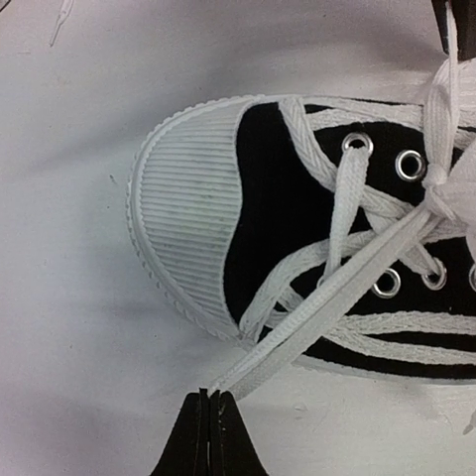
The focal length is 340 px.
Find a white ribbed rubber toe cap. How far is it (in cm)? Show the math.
Position in the image: (184, 187)
Opposite edges: (179, 309), (196, 106)
Apparent size = √((196 - 179)² + (309 - 106)²) = 204 px
True size ≈ 7.1 cm
Distance = focal length · true size / apparent size = 340 · 7.1 / 204 = 11.8 cm
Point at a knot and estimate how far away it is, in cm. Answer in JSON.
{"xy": [435, 178], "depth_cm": 6.9}
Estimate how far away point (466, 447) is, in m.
0.101
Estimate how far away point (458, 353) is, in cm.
6.7
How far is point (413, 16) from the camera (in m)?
0.120
